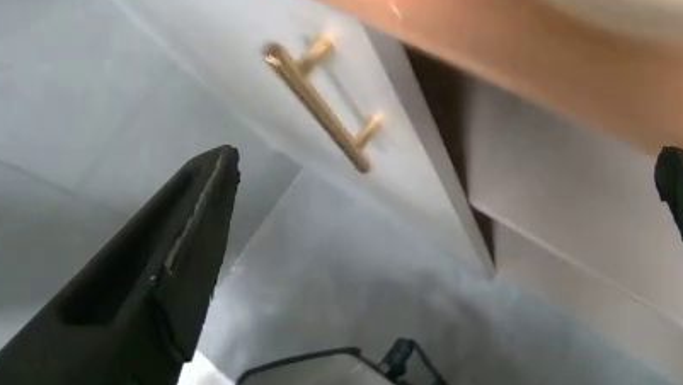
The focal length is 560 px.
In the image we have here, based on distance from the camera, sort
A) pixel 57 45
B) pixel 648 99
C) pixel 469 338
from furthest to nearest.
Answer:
pixel 469 338 → pixel 57 45 → pixel 648 99

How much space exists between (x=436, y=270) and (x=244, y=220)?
361 millimetres

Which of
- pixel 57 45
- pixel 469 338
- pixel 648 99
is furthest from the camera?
pixel 469 338

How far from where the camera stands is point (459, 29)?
176 mm

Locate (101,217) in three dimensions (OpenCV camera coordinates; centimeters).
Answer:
(-31.3, 3.1, 78.1)

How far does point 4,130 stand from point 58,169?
0.084m

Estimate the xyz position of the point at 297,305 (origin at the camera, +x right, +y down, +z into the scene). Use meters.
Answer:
(-0.075, 0.199, 1.013)

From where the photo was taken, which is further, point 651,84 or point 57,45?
point 57,45

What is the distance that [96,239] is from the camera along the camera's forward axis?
31.30 inches

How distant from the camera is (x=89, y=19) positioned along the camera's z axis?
630 mm

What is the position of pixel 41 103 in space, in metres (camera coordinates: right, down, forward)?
(-0.319, -0.097, 0.640)

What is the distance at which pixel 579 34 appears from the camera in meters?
0.163

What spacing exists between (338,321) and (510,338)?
29.2cm

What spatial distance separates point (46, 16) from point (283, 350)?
637mm

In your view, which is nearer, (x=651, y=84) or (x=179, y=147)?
(x=651, y=84)

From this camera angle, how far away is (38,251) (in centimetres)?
74.1

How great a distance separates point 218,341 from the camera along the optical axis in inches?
41.31

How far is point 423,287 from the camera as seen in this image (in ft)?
3.092

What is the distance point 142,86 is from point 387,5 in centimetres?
59.6

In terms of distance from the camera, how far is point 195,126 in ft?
2.681

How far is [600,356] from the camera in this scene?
0.813m

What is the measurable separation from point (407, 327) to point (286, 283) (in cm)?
23.8

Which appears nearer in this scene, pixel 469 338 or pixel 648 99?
pixel 648 99
